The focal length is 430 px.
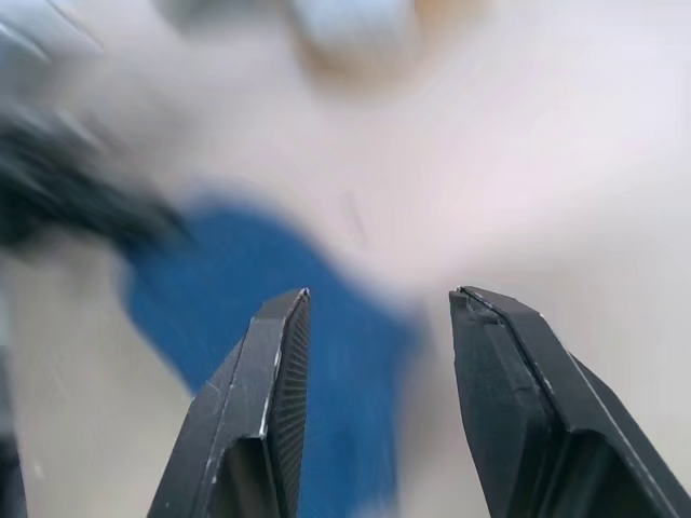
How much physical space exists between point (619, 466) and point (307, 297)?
0.220 feet

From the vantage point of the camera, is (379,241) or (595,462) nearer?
(595,462)

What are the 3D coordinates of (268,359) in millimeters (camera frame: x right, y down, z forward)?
(-12, 16, 69)

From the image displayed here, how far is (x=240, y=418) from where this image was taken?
6.1 cm

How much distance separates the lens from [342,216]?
23.1 centimetres

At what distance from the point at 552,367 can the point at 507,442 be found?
0.014 m

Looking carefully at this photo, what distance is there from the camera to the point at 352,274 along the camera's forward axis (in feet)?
0.686

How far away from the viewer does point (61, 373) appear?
8.07 inches

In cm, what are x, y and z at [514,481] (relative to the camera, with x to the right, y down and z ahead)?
(2.6, 3.4, 6.3)

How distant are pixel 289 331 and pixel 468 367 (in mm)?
36

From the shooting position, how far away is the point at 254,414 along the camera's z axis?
0.199 ft

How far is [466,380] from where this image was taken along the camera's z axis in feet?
0.278

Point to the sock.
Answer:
(313,356)

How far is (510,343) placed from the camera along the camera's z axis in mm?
71

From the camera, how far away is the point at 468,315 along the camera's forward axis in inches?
3.40

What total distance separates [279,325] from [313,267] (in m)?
0.131

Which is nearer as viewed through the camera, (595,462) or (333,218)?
(595,462)

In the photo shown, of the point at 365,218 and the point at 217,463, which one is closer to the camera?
the point at 217,463
